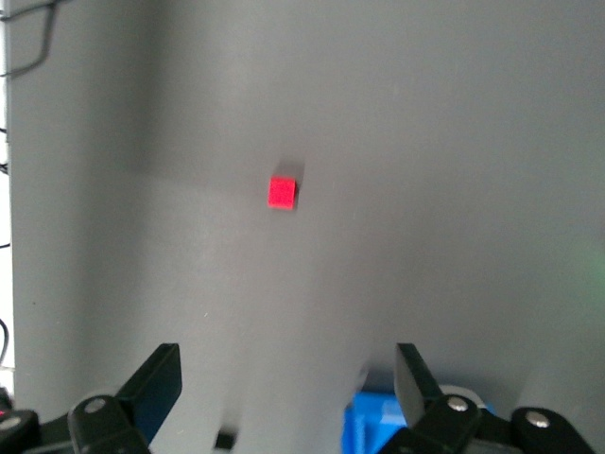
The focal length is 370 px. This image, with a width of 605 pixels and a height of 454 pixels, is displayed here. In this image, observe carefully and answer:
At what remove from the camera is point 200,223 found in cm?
55.8

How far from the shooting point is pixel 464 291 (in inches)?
24.12

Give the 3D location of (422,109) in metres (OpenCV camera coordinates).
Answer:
(0.165, -0.168, 0.515)

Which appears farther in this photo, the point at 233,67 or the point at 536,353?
the point at 536,353

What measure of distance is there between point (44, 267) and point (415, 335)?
620 mm

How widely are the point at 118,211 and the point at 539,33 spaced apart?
0.643 m

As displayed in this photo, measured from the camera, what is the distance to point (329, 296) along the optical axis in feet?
1.991

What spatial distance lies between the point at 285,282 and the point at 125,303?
0.876ft

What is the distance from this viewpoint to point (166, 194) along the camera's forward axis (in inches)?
21.33

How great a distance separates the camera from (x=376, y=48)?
0.486m

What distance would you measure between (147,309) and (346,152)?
1.344 ft

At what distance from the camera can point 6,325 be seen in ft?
1.978

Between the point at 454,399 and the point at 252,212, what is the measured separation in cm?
47.3

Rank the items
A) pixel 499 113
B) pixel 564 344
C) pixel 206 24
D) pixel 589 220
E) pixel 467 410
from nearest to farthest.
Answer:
pixel 467 410, pixel 206 24, pixel 499 113, pixel 589 220, pixel 564 344

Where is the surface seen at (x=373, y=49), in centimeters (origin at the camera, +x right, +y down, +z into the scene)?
(9.2, -23.9, 48.7)

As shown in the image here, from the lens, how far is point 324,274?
23.39 inches

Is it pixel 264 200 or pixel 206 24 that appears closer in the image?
pixel 206 24

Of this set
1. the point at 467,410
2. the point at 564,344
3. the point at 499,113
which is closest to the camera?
the point at 467,410

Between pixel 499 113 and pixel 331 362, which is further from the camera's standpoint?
pixel 331 362

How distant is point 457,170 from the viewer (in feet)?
1.790

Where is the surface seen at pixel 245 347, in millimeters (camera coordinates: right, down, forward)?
(-104, 207, 634)

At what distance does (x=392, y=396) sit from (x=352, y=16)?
59.9 cm

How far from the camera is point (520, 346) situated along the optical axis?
65.0 centimetres
